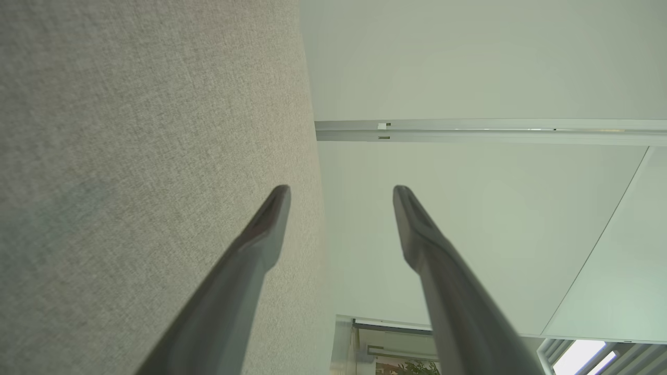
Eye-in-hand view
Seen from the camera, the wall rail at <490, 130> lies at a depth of 688 mm.
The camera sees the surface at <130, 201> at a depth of 121 mm.
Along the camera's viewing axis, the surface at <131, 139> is 119 mm out.
